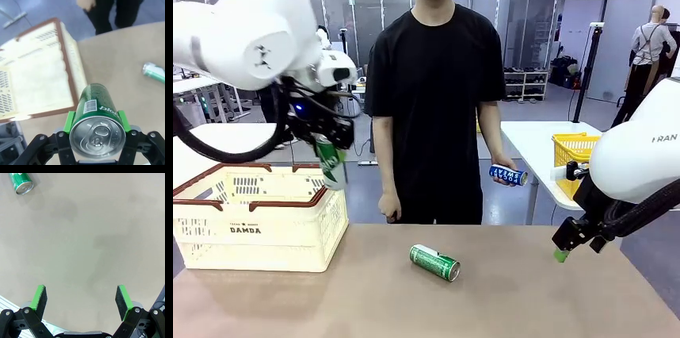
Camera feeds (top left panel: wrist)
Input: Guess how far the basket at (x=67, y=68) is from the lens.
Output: 29.0 centimetres
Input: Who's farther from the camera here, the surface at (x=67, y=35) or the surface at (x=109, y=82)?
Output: The surface at (x=109, y=82)
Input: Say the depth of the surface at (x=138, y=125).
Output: 44.1 centimetres
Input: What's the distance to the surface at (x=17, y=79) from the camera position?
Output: 54.9 centimetres
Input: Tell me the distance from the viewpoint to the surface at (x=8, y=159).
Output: 126.9 centimetres
